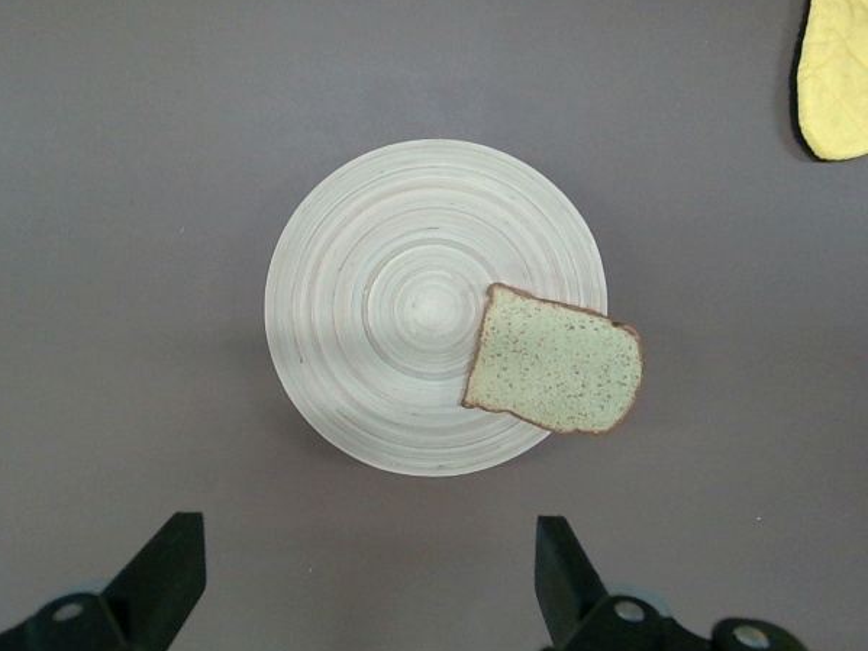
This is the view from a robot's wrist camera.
Horizontal direction the bread must be moved in the image to align with the gripper: left.
If the plate at pixel (x=390, y=255) were picked up and set down at the bread, it would have traveled across the image to the right.
The plate at pixel (x=390, y=255) is the target; the vertical direction the bread needs to travel in the image is up.
